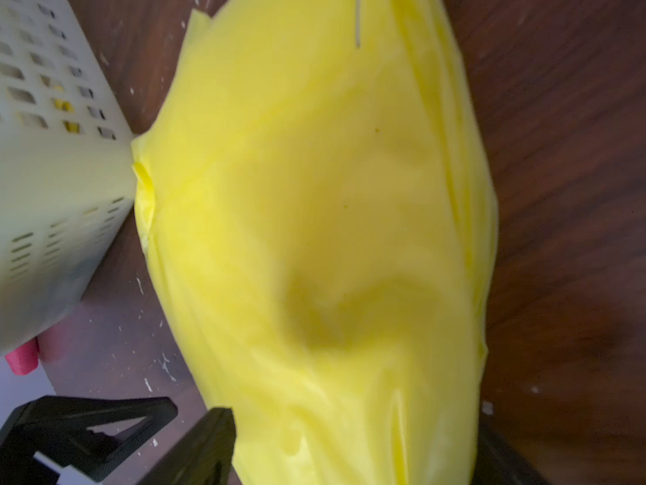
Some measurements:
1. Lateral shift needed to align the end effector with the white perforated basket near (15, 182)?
Roughly 0.121 meters left.
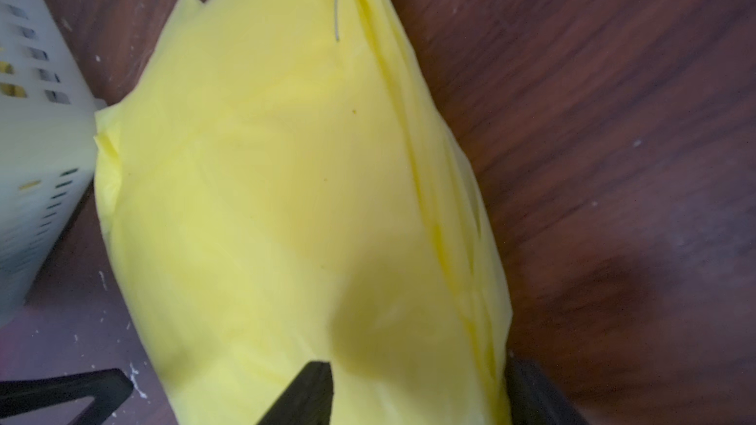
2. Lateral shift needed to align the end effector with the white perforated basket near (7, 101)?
Roughly 0.158 meters left.
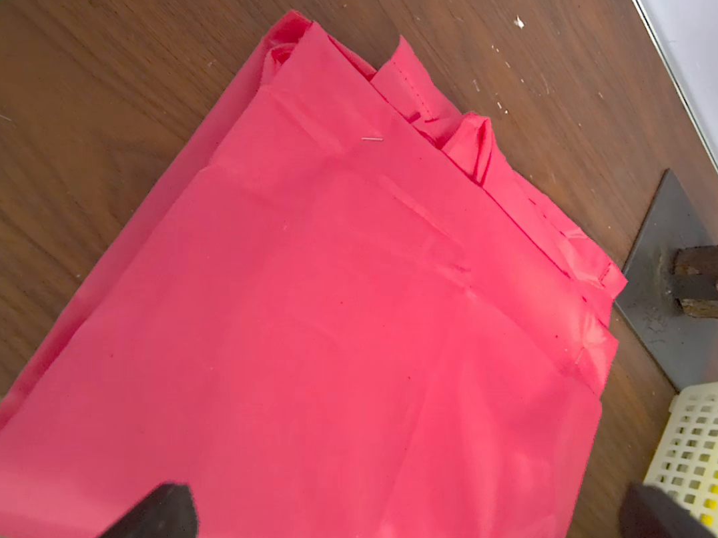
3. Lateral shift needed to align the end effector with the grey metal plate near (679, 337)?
Roughly 0.246 meters right.
